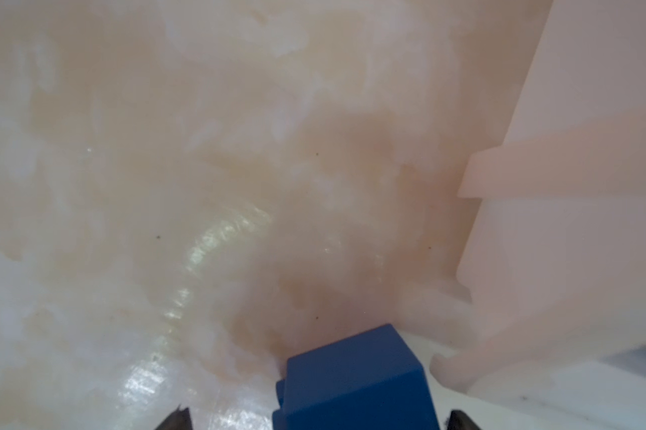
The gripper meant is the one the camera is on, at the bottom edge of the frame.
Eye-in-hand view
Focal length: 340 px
**Does the blue plastic brick at (357, 421) appear on the left or right relative to the tool tip? Tell me briefly.**
It's right for the blue plastic brick at (357, 421).

**Find how much the blue plastic brick at (357, 421) is above or below the end effector axis, per the wrist camera. Tell me briefly.**
Just 0.7 cm up.

